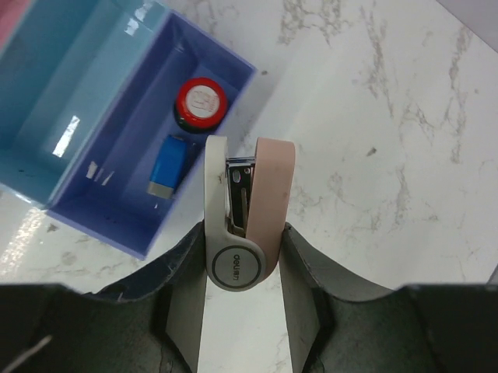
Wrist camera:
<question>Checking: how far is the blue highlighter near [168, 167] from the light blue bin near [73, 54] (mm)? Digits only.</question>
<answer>136</answer>
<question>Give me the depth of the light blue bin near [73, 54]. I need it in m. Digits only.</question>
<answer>0.264</answer>
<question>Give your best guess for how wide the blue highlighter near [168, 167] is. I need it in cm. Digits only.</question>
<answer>2.2</answer>
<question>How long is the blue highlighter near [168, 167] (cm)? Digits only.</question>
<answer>5.0</answer>
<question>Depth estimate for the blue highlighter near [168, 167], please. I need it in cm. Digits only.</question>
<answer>24.6</answer>
